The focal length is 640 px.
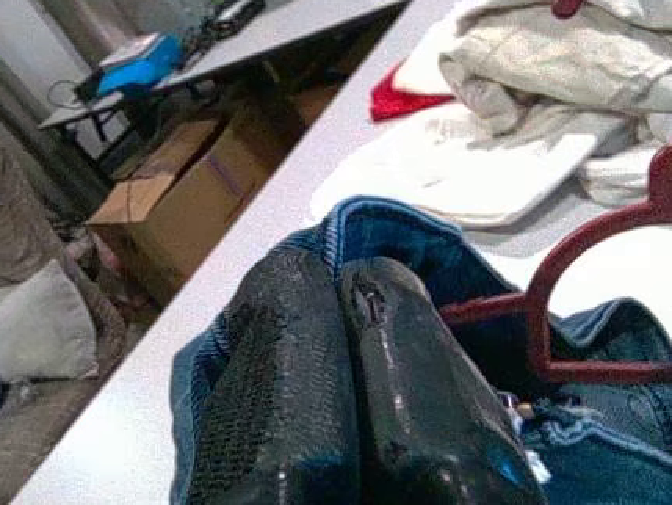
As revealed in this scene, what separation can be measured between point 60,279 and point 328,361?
4.264 feet

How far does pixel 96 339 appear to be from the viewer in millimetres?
1295

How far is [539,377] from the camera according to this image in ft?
0.698

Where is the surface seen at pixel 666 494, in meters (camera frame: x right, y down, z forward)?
(0.093, 0.068, 0.189)

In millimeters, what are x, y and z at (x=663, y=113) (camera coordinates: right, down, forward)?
(233, -99, 469)

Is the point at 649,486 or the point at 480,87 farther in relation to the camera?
the point at 480,87

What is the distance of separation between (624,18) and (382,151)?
279 millimetres

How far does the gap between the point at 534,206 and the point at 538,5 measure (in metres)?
0.167

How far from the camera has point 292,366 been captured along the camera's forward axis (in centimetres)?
6.5

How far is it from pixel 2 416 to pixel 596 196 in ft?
3.969

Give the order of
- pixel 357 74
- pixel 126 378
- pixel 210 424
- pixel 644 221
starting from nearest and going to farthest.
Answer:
pixel 210 424 < pixel 644 221 < pixel 126 378 < pixel 357 74

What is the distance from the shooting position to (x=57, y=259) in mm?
1263

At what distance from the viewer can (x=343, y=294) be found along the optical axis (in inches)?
3.31

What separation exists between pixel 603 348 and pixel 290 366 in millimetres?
188

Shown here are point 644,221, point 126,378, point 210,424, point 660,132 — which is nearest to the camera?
point 210,424

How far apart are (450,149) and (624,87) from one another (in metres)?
0.188

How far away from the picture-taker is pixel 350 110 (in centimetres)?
87.1

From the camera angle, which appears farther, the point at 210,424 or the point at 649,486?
the point at 649,486

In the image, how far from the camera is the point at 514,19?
54.5cm

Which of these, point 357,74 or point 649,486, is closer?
point 649,486

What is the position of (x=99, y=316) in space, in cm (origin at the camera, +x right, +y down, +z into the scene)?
(-50.3, 13.6, 131.2)

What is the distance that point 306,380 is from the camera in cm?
6.3

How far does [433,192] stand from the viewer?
0.593 meters
